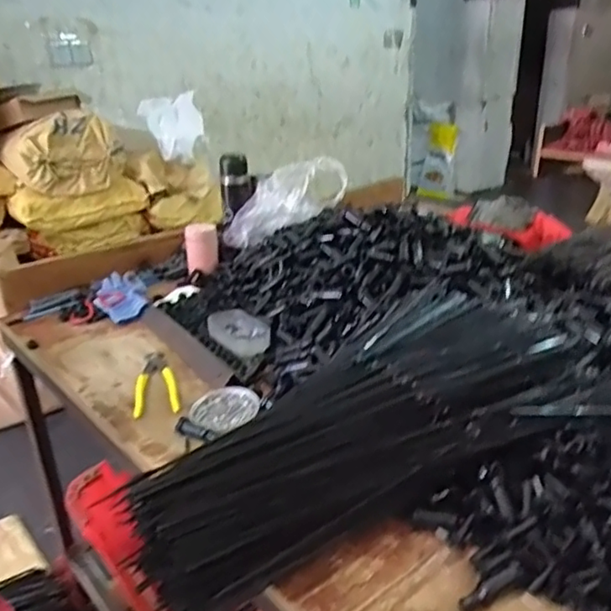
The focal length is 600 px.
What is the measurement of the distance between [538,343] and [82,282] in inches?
34.70

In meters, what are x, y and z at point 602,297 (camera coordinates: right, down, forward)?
(0.483, -0.013, 0.977)

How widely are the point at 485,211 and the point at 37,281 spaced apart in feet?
3.277

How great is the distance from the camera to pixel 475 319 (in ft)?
2.512

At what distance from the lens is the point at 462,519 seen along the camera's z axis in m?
0.599

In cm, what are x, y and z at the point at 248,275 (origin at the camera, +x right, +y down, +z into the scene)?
(-10.6, -5.5, 110.9)

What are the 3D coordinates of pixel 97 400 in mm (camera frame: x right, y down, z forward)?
(-291, 134, 842)

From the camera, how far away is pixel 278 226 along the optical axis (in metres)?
1.234

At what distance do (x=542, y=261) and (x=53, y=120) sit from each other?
159.6cm

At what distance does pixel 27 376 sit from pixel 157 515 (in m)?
0.679

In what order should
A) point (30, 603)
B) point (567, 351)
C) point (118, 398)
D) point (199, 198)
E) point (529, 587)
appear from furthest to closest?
1. point (199, 198)
2. point (30, 603)
3. point (118, 398)
4. point (567, 351)
5. point (529, 587)

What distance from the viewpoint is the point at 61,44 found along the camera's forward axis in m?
2.421

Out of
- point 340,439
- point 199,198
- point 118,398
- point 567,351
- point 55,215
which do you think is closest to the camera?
point 340,439

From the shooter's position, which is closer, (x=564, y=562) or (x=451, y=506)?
(x=564, y=562)

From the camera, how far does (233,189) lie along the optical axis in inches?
51.06

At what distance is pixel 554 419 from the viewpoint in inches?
25.79

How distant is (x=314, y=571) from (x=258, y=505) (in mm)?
86

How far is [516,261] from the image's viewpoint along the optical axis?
1056 mm

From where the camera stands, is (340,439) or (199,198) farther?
(199,198)

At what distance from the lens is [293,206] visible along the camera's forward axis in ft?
3.948

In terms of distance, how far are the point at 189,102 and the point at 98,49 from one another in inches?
24.91

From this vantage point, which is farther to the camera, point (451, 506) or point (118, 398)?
point (118, 398)

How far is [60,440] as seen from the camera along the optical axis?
6.608ft
